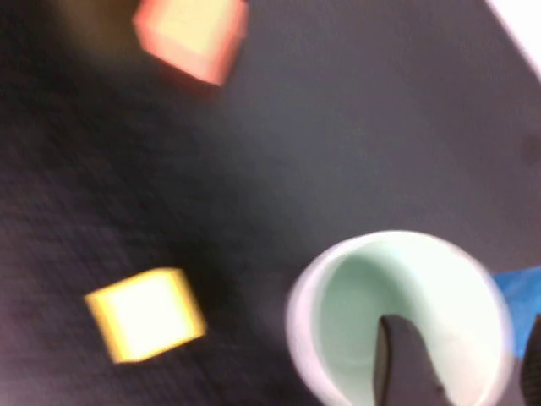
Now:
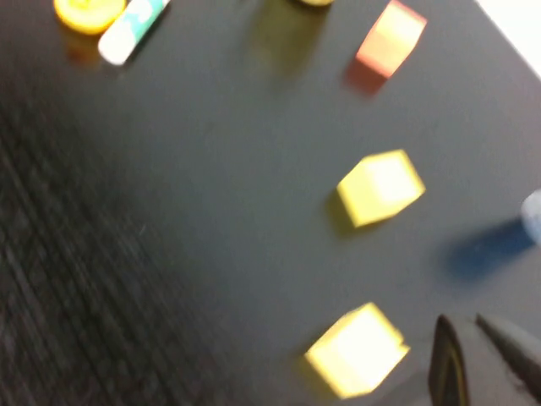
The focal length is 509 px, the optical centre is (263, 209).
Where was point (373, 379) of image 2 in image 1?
out of view
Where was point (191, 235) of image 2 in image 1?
out of view
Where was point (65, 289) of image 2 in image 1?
out of view
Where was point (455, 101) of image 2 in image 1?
[350, 134]
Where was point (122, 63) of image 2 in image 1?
out of view
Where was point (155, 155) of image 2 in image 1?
out of view
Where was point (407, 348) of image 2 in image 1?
out of view
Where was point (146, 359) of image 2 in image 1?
out of view
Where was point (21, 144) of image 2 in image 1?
out of view
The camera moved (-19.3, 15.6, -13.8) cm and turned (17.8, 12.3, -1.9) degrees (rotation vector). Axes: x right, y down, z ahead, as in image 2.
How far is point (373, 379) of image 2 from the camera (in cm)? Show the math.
Same point in image 1: out of view, so can't triangulate
Depth by eye ~ 29.0 cm
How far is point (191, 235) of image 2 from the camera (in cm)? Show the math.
Same point in image 1: out of view, so can't triangulate
Depth by eye ~ 33.5 cm
